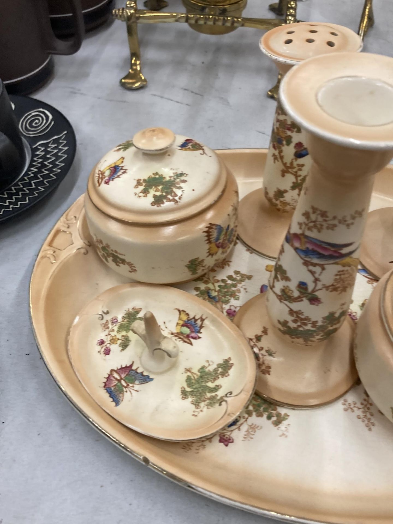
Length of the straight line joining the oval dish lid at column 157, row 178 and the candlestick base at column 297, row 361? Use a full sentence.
The actual distance between the oval dish lid at column 157, row 178 and the candlestick base at column 297, row 361 is close to 5.4 inches.
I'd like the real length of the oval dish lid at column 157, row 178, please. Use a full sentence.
The longest measurement of the oval dish lid at column 157, row 178 is around 3.2 inches.
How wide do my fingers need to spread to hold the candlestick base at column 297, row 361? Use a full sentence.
Measured across, the candlestick base at column 297, row 361 comes to 3.1 inches.
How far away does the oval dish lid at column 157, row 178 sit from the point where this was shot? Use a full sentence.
Looking through the camera, the oval dish lid at column 157, row 178 is about 14.2 inches away.
